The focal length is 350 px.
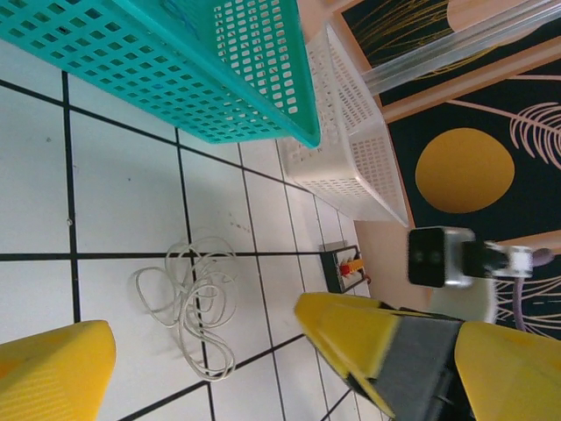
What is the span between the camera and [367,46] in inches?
27.47

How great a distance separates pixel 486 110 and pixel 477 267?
611 millimetres

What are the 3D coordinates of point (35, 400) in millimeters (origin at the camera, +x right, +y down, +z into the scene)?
(-47, 36, 66)

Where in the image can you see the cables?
[195,303]

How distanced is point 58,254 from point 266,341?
0.219 metres

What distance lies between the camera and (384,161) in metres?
0.735

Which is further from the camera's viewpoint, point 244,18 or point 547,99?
point 547,99

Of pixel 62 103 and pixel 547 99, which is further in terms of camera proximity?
pixel 547 99

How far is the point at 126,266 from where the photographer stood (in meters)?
0.235

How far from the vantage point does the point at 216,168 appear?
1.164 feet

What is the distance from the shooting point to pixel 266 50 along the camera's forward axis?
365 millimetres

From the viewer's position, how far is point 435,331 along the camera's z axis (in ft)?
0.572

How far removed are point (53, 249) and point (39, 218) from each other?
19 mm

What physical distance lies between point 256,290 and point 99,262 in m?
0.174

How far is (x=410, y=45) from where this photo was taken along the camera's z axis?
2.356ft

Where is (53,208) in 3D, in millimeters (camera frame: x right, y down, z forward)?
(-133, -2, 202)

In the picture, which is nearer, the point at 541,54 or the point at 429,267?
the point at 429,267

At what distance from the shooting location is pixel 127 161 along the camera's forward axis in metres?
0.258
